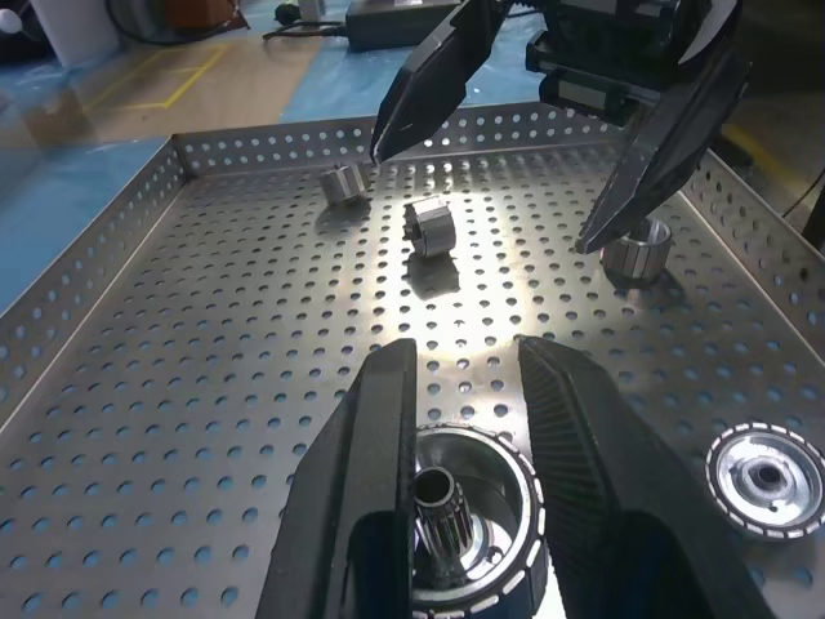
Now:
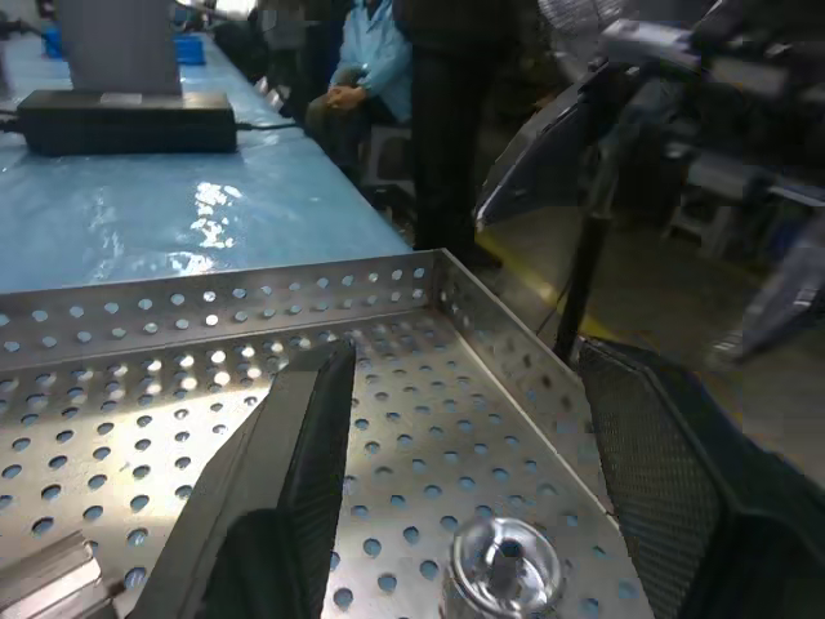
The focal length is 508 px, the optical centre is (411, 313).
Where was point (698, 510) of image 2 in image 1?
on the gripper
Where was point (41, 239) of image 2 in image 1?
[374, 100]
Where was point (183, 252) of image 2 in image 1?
hidden
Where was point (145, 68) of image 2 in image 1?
out of view
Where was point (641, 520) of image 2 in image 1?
on the gripper
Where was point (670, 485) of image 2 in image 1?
on the gripper
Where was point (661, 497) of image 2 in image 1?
on the gripper
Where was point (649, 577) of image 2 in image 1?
on the gripper
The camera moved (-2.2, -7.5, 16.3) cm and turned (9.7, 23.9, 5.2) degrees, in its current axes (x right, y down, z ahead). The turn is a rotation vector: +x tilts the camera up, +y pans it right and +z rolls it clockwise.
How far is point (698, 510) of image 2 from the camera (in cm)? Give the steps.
In image 1: it moves with the camera, so can't triangulate
Depth ≈ 6.3 cm
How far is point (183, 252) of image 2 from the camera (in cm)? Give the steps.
In image 1: hidden, so can't triangulate
Depth ≈ 34.7 cm
